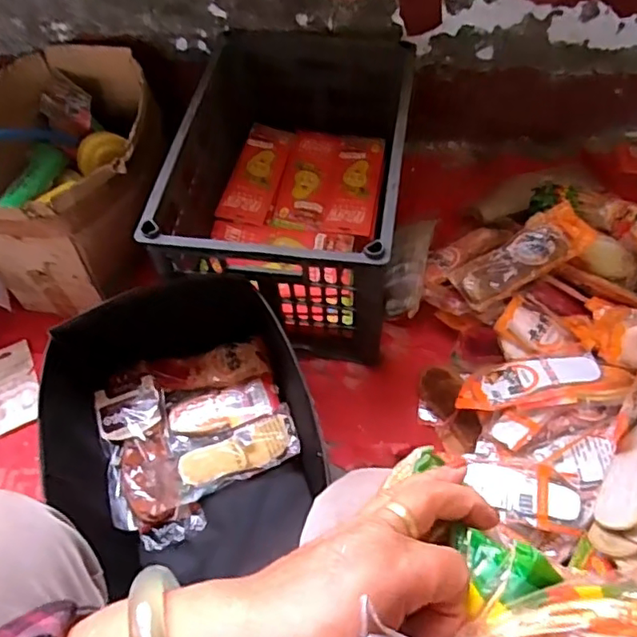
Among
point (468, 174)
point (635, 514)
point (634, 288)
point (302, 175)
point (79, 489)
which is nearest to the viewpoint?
point (635, 514)

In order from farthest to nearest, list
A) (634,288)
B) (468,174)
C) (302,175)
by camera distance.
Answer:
(468,174), (302,175), (634,288)

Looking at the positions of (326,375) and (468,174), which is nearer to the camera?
(326,375)

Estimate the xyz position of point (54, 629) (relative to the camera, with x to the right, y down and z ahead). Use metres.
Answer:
(-0.101, 0.119, 0.225)

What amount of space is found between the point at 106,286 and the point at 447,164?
0.765 meters

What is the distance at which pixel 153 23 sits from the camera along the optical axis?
1012 millimetres

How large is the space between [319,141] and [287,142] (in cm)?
6.3

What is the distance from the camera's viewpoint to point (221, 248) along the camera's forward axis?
2.615ft

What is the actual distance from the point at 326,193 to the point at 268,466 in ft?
1.658

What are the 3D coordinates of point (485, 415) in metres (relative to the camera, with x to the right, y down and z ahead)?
(0.243, 0.142, 0.854)

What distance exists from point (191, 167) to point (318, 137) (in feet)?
1.070

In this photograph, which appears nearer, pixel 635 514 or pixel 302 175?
pixel 635 514

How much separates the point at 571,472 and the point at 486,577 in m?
0.608

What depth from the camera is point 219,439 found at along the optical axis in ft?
2.886

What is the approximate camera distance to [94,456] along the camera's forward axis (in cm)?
84.1

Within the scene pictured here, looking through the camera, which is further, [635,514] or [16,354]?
[16,354]

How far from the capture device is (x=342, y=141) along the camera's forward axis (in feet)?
3.760

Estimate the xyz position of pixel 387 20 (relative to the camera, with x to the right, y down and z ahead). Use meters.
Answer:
(0.122, -0.527, 1.036)

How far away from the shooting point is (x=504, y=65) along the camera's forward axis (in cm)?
113.6

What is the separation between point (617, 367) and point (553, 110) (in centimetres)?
65.7

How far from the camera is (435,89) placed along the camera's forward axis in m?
1.159

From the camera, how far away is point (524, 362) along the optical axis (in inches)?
34.43

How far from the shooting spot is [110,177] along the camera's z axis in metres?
0.870
